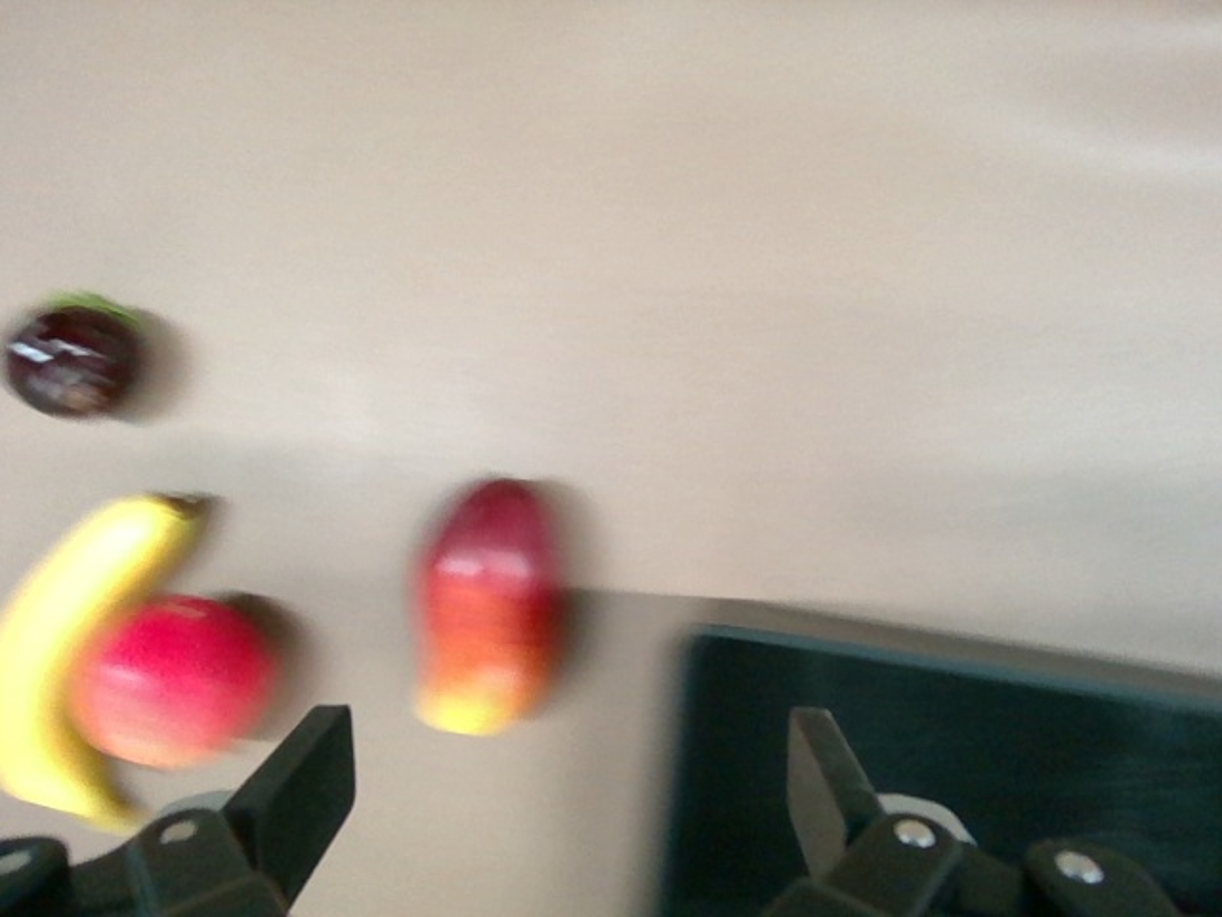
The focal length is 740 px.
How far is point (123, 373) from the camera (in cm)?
37.3
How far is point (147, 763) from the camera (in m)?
0.344
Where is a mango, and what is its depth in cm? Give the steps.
Location: (487, 604)
Opposite edges: (491, 482), (491, 732)
Size in pixels = 732 − 482 = 250 px
Actual size ≈ 11.4 cm
Depth = focal length × actual size / size in pixels = 740 × 11.4 / 250 = 33.7 cm
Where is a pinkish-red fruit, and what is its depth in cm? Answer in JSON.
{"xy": [172, 679], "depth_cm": 33.5}
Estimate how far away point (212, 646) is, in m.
0.347
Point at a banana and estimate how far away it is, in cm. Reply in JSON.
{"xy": [77, 631], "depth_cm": 37.6}
